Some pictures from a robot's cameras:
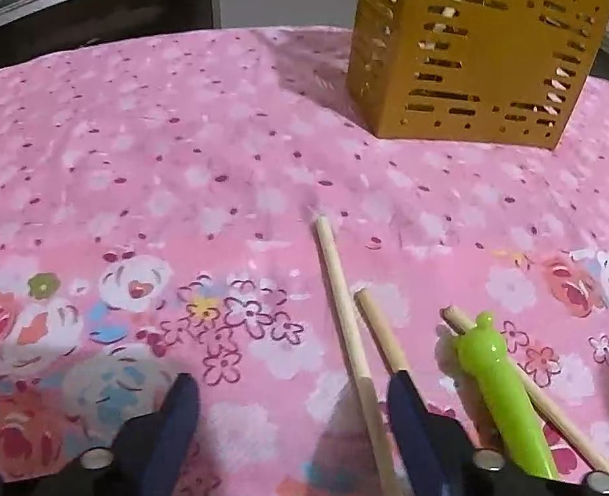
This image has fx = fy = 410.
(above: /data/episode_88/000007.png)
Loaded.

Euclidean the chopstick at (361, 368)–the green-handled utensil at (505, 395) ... 53 mm
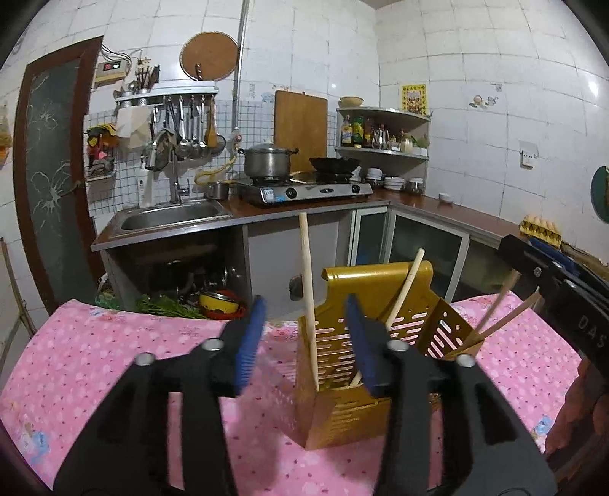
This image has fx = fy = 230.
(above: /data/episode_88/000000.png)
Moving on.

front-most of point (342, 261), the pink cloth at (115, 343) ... the pink cloth at (115, 343)
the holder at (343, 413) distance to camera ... 135 mm
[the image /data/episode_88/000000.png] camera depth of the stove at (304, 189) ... 1097 mm
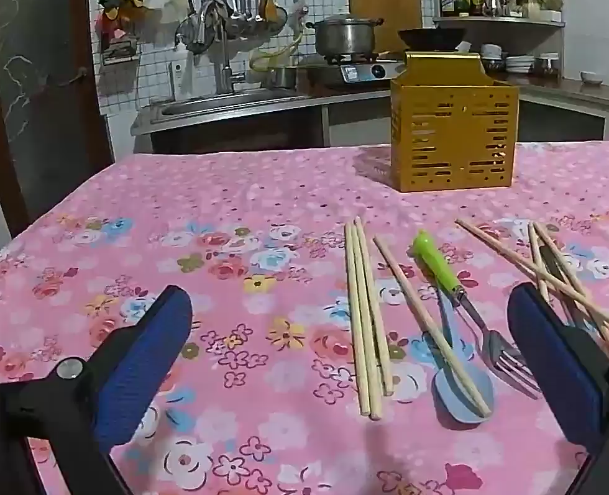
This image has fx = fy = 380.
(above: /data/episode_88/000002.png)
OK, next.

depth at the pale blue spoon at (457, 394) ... 193 mm
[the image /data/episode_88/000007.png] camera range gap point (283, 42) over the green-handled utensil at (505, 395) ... 205 mm
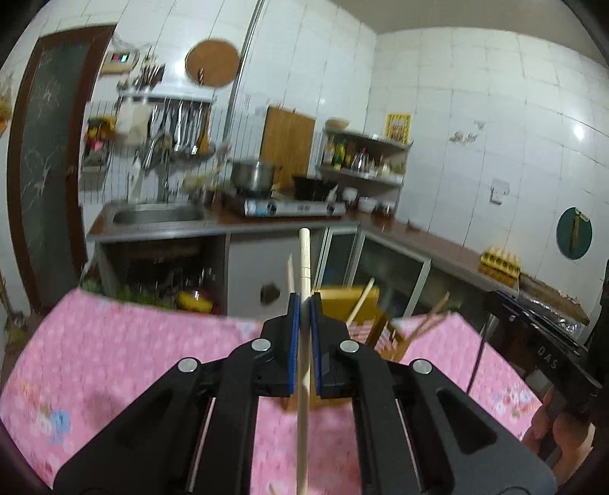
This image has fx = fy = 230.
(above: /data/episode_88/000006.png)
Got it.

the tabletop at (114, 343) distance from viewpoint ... 277 mm
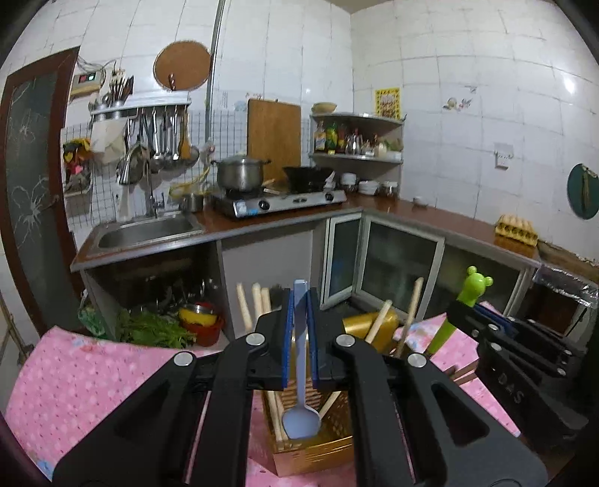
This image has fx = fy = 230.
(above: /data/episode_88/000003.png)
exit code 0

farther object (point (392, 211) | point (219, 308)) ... point (392, 211)
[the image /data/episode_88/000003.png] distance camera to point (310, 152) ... 1741 mm
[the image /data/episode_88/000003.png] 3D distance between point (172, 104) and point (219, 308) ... 1121 mm
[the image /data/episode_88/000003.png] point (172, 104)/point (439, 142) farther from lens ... point (439, 142)
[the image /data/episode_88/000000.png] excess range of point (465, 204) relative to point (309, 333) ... 1260 mm
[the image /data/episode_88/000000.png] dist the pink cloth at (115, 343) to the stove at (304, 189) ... 987 mm
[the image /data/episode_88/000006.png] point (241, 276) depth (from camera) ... 1168 mm
